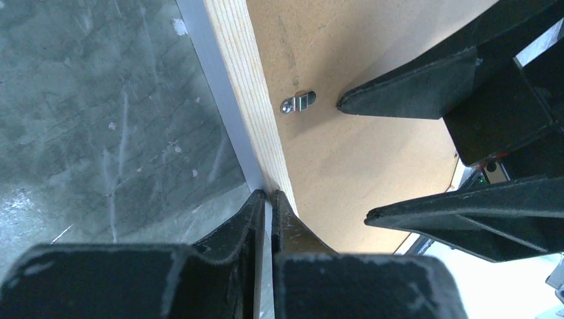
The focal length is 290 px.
How far are you from the small metal clip? Measure from the fingertips. (Unit: centimetres) A rough figure will do.
=> 5 cm
